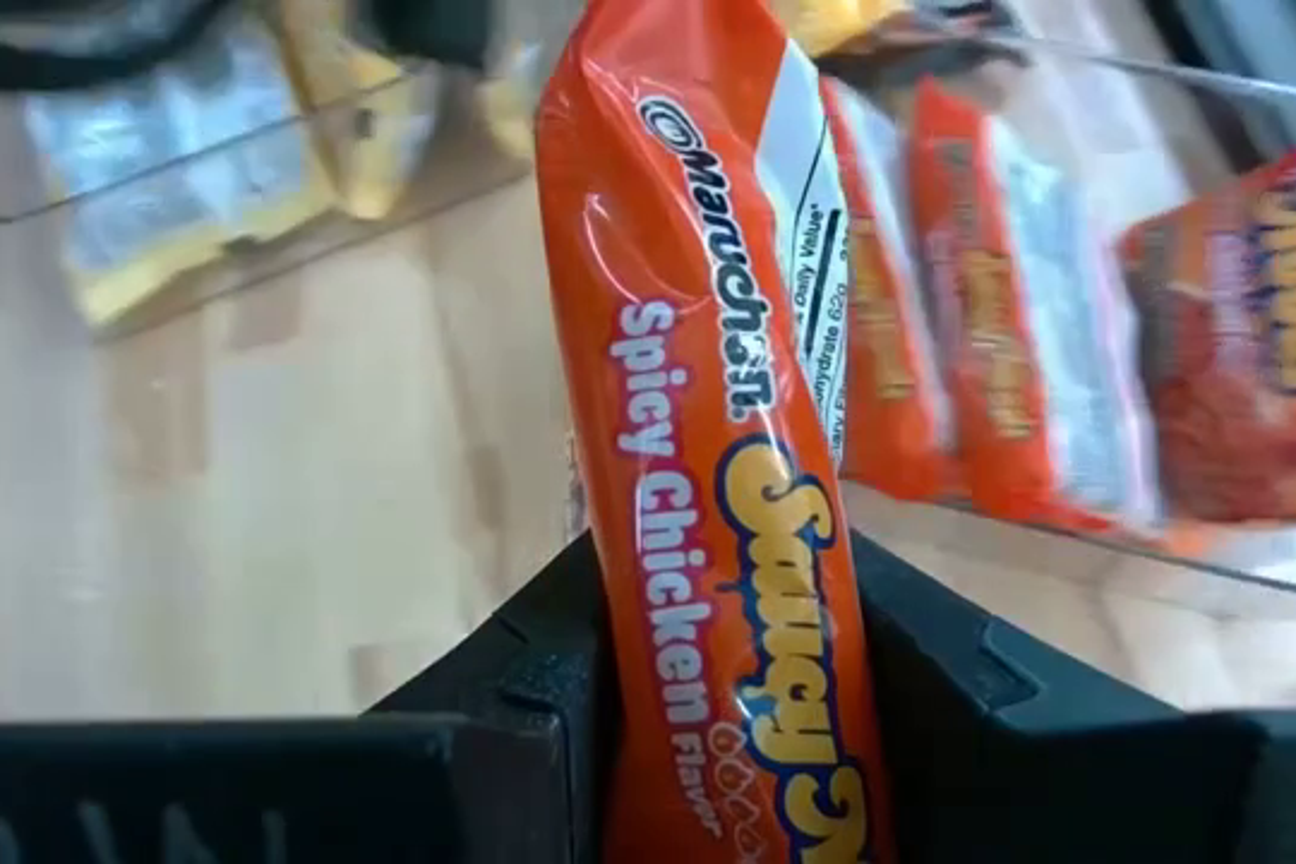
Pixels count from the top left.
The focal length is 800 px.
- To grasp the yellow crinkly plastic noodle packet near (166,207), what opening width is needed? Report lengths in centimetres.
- 9.7 centimetres
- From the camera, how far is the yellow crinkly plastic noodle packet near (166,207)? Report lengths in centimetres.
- 30.8 centimetres
